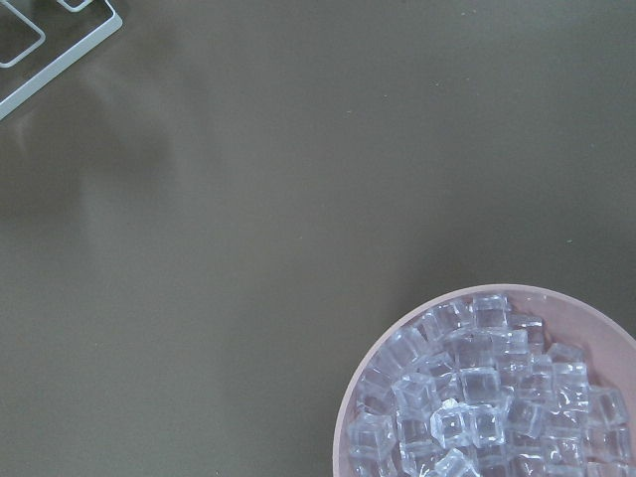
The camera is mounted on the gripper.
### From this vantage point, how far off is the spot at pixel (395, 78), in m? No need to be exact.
About 0.38 m.

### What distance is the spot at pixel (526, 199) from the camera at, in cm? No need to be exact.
About 37 cm.

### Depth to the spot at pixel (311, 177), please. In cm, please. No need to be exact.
About 37 cm.

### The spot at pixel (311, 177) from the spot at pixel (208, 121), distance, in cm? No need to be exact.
About 10 cm.

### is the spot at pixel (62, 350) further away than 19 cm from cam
Yes.

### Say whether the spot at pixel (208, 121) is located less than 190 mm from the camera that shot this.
No.

